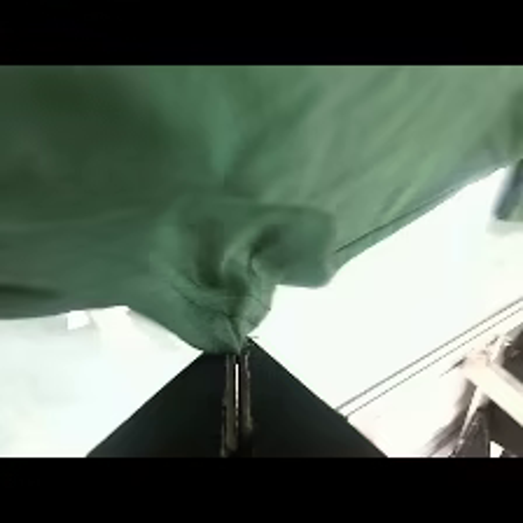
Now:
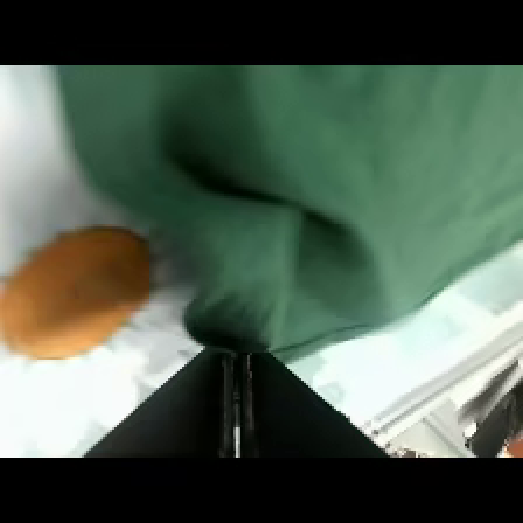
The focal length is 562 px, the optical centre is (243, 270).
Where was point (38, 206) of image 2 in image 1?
out of view
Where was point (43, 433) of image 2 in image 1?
out of view
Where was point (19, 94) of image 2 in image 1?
out of view
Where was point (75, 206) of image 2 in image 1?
out of view
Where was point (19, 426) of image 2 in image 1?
out of view
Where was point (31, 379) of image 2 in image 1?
out of view
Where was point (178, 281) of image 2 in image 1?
out of view
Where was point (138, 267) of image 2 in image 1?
out of view
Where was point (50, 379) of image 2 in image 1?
out of view
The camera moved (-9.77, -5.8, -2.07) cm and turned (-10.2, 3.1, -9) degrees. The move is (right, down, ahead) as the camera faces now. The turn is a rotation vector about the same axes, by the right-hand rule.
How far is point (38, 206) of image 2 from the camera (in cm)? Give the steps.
In image 1: out of view, so can't triangulate
Depth ≈ 10.7 cm
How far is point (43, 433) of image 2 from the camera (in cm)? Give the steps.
In image 1: out of view, so can't triangulate
Depth ≈ 15.4 cm
